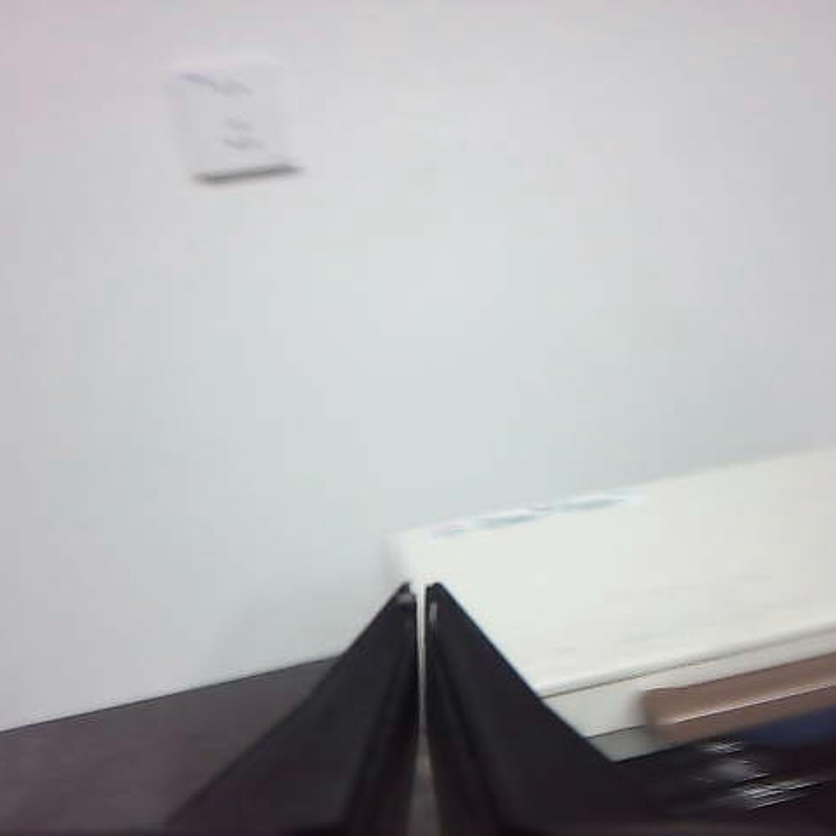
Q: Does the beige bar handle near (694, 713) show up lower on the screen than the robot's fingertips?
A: Yes.
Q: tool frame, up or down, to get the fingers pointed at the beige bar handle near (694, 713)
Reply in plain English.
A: You'd move down.
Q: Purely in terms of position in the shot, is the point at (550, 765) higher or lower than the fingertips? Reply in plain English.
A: The point at (550, 765) is lower in the shot.
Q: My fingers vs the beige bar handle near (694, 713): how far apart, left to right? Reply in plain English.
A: Probably 4.4 in right.
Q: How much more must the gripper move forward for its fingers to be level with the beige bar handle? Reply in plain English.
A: Around 6.3 in forward.
